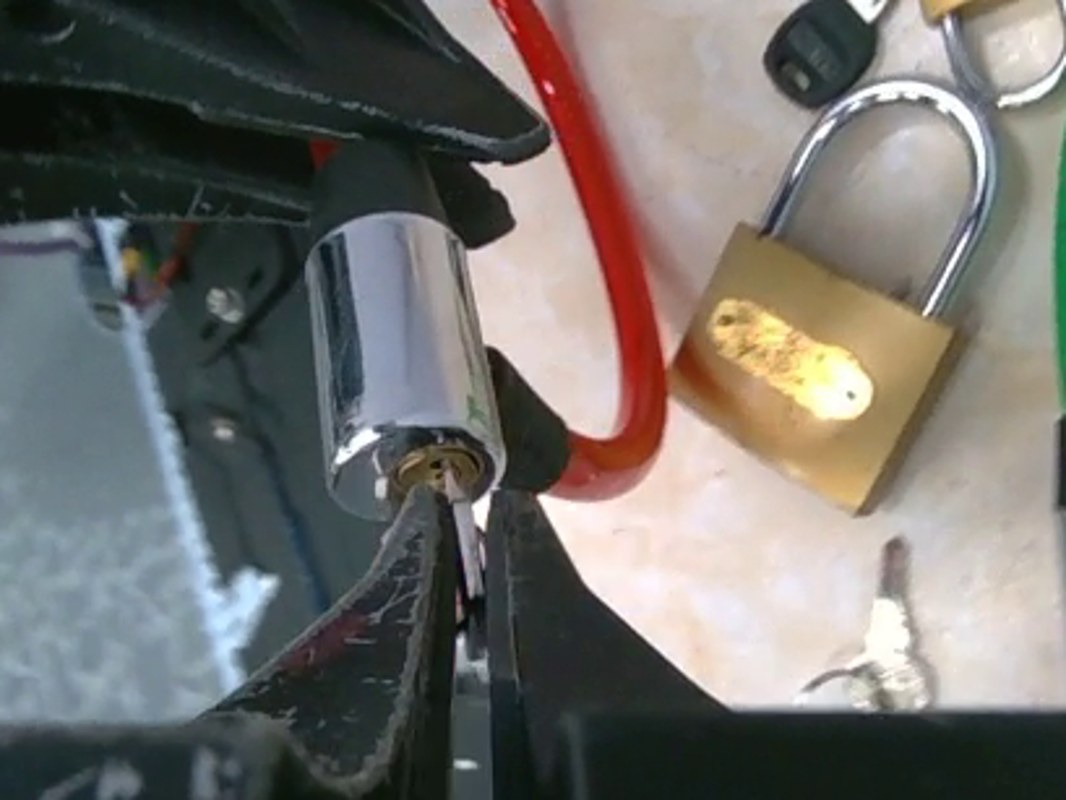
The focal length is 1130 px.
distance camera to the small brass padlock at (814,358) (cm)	27.4
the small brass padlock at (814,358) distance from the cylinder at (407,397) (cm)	15.5
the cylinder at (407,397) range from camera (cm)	14.6
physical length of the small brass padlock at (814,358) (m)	0.099
